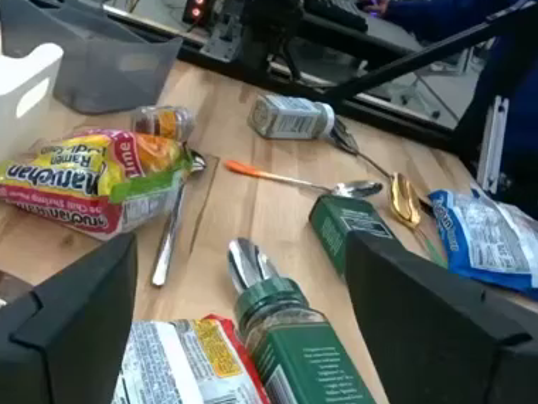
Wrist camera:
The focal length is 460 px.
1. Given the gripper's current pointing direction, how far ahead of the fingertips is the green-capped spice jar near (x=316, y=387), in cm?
around 7.5 cm
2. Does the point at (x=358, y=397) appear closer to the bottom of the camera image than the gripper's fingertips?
yes
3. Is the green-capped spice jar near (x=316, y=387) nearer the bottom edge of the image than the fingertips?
yes
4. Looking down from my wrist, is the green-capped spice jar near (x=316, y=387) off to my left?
no
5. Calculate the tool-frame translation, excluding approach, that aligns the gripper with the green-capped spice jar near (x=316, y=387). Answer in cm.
right: 4.5 cm / down: 11.8 cm
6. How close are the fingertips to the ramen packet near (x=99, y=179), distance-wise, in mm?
around 206 mm
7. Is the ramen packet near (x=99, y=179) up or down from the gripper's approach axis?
down
